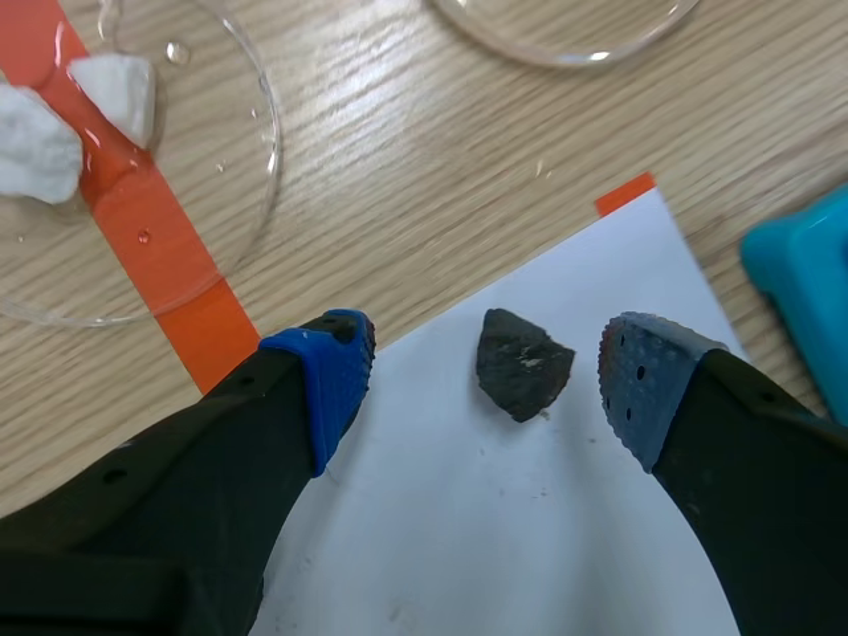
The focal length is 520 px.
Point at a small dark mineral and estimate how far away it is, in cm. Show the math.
Position in the image: (524, 362)
Edges: (480, 339), (558, 395)
Size in pixels = √((558 - 480)² + (395 - 339)²) = 96 px
Physical size ≈ 2.5 cm
Distance from the camera = focal length × physical size / size in pixels = 520 × 2.5 / 96 = 13.5 cm
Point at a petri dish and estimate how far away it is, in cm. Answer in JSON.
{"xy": [240, 199], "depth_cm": 13.5}
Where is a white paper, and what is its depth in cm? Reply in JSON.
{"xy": [530, 558], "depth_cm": 14.4}
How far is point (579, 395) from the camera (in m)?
0.146
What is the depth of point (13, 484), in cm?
12.8
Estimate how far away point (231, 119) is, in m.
0.135
